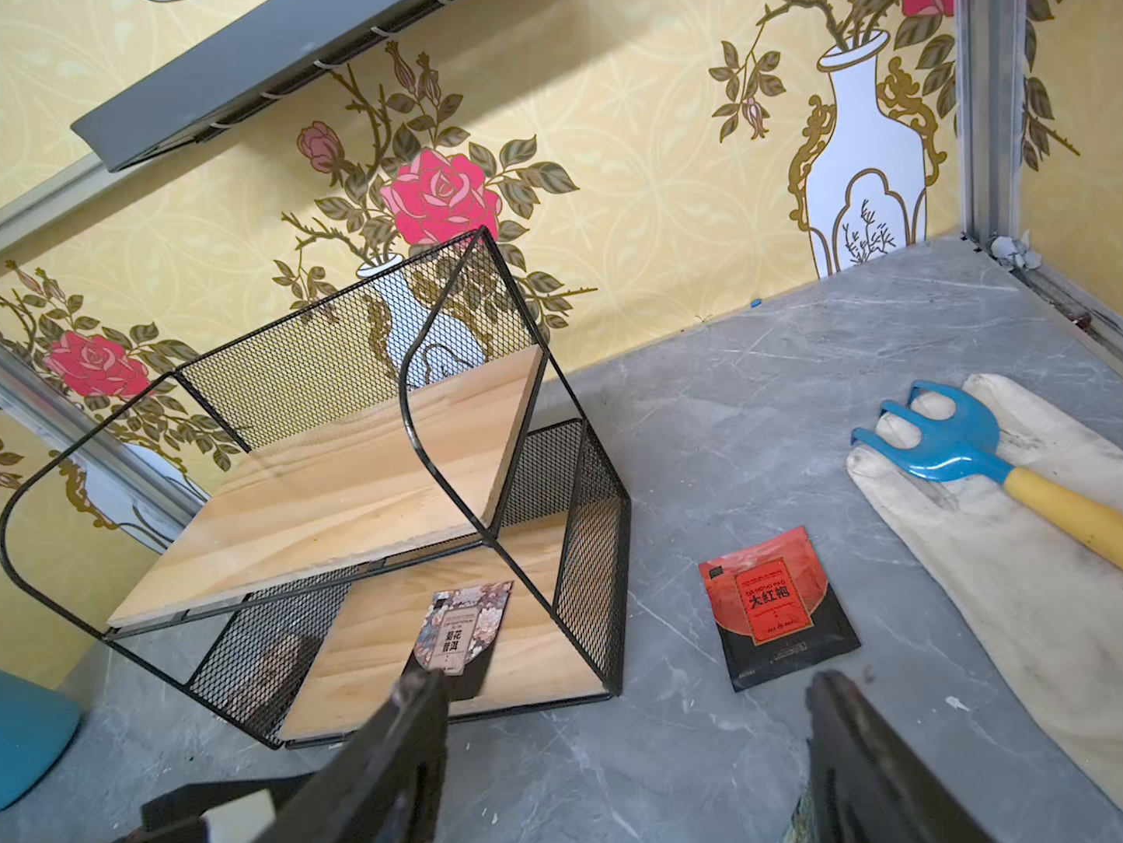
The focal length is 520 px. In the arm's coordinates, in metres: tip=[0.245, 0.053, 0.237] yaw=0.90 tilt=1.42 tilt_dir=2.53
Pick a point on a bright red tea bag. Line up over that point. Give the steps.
Bright red tea bag: pixel (773, 604)
Going straight down, the gripper lands: below the picture
Gap right in the picture ≈ 0.015 m
Gap up in the picture ≈ 0.157 m
Picture right, in the arm's axes = (cos(yaw), sin(yaw)) = (cos(0.90), sin(0.90)) = (0.622, 0.783)
Picture up, in the arm's axes = (-sin(yaw), cos(yaw)) = (-0.783, 0.622)
Move = gap right × picture right + gap up × picture up = 0.015 × (0.622, 0.783) + 0.157 × (-0.783, 0.622) = (-0.114, 0.109) m
Target = tip + move = (0.245, 0.053) + (-0.114, 0.109) = (0.131, 0.162) m
Length of the move = √((-0.114)² + 0.109²) = 0.158 m
Already lined up (within 0.02 m)? 0.158 ≥ 0.02, so no
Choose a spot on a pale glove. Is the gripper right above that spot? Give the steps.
Pale glove: pixel (1106, 657)
Going straight down, the gripper lands: below the picture
Gap right in the picture ≈ 0.163 m
Gap up in the picture ≈ 0.095 m
Picture right, in the arm's axes = (cos(yaw), sin(yaw)) = (cos(0.90), sin(0.90)) = (0.622, 0.783)
Picture up, in the arm's axes = (-sin(yaw), cos(yaw)) = (-0.783, 0.622)
Move = gap right × picture right + gap up × picture up = 0.163 × (0.622, 0.783) + 0.095 × (-0.783, 0.622) = (0.027, 0.187) m
Target = tip + move = (0.245, 0.053) + (0.027, 0.187) = (0.272, 0.240) m
Length of the move = √(0.027² + 0.187²) = 0.189 m
Lined up (within 0.02 m)? 0.189 ≥ 0.02, so no
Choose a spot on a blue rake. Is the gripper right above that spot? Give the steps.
Blue rake: pixel (1049, 495)
Going straight down, the gripper lands: below the picture
Gap right in the picture ≈ 0.181 m
Gap up in the picture ≈ 0.171 m
Picture right, in the arm's axes = (cos(yaw), sin(yaw)) = (cos(0.90), sin(0.90)) = (0.622, 0.783)
Picture up, in the arm's axes = (-sin(yaw), cos(yaw)) = (-0.783, 0.622)
Move = gap right × picture right + gap up × picture up = 0.181 × (0.622, 0.783) + 0.171 × (-0.783, 0.622) = (-0.021, 0.248) m
Target = tip + move = (0.245, 0.053) + (-0.021, 0.248) = (0.224, 0.301) m
Length of the move = √((-0.021)² + 0.248²) = 0.249 m
Lined up (within 0.02 m)? 0.249 ≥ 0.02, so no
